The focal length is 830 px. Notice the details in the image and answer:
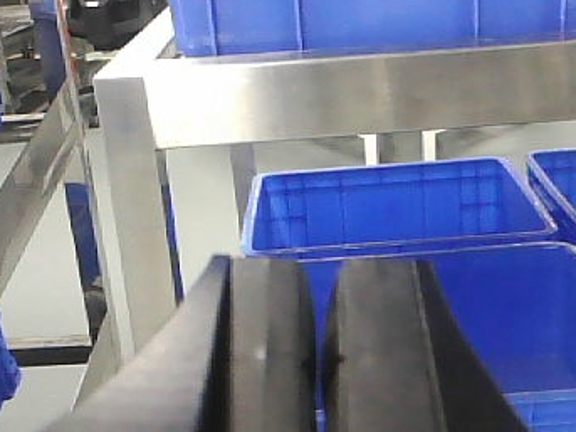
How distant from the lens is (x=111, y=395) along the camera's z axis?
8.5 cm

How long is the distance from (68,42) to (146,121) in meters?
0.70

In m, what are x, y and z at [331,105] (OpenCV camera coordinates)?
(0.031, -0.078, 0.583)

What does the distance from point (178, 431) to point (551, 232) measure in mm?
1041

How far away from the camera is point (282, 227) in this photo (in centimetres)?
137.7

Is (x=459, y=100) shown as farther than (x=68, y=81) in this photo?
No

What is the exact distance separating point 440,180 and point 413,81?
79.2 cm

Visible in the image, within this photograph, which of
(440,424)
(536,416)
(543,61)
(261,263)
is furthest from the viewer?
(536,416)

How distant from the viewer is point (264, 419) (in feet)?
0.29

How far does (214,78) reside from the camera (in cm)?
57.8

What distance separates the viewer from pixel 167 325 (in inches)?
3.94

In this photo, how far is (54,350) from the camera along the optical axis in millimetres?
1382

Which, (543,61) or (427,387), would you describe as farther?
(543,61)

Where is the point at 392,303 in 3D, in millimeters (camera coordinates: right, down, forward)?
(12, 10, 100)

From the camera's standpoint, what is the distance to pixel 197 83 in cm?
57.9

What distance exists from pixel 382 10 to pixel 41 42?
74.4cm

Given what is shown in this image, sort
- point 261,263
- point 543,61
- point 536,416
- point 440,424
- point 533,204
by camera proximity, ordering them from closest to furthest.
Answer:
1. point 440,424
2. point 261,263
3. point 543,61
4. point 536,416
5. point 533,204

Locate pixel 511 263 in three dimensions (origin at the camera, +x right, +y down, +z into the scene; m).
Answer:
(0.275, 0.057, 1.034)

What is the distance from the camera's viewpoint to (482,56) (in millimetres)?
567

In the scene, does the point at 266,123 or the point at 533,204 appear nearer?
the point at 266,123

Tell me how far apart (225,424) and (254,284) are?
25mm

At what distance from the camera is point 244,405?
0.293 ft
